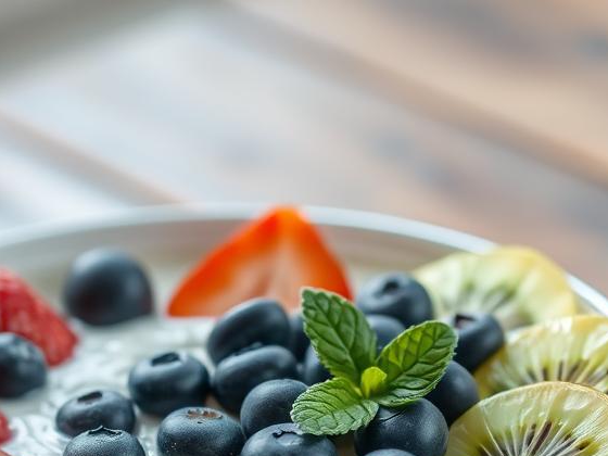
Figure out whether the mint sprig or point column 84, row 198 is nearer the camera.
the mint sprig
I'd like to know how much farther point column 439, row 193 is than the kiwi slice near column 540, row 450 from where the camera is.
18.3 cm
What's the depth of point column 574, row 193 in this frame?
57.1 cm
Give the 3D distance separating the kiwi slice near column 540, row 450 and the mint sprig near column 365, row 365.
3.2 cm
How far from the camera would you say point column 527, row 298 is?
43.0 cm
